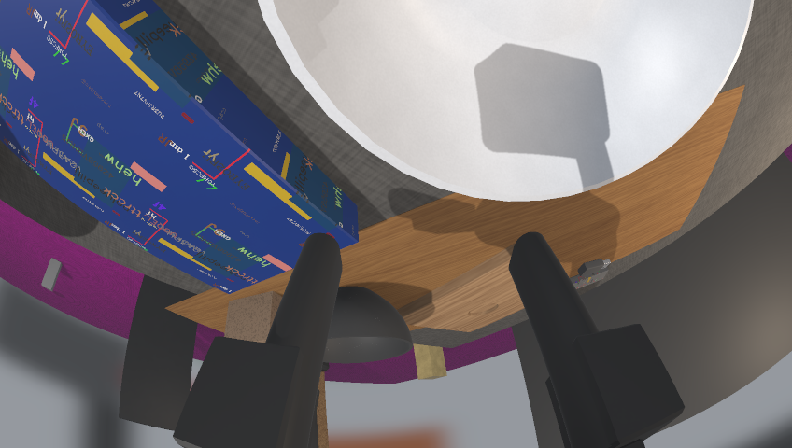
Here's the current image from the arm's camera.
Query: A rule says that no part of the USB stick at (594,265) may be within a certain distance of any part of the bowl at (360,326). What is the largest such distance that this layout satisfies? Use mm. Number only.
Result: 191
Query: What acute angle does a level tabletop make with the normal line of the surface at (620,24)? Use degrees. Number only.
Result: 56
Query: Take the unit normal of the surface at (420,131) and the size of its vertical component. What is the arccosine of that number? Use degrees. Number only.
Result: 57
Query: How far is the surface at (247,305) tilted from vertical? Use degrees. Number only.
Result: 0
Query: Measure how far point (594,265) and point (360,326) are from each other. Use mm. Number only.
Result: 243
